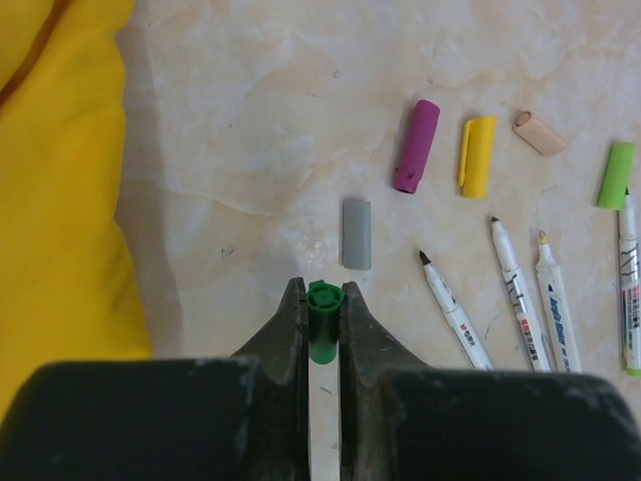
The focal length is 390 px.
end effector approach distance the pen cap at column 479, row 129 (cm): 9
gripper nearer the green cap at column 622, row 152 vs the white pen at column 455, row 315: white pen
